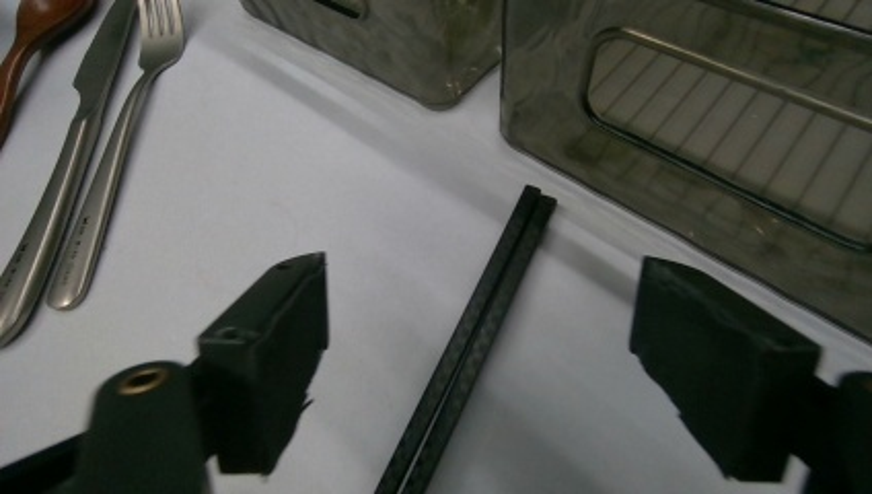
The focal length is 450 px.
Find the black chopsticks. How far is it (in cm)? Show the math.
Pixel: (478, 330)
Edges: (452, 338), (487, 355)
Apparent size = √((487 − 452)² + (355 − 338)²) = 39 px
Physical size ≈ 1.2 cm
Depth = focal length × physical size ÷ apparent size = 450 × 1.2 ÷ 39 = 13.8 cm
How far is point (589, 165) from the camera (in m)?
0.150
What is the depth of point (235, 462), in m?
0.066
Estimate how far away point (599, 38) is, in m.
0.113
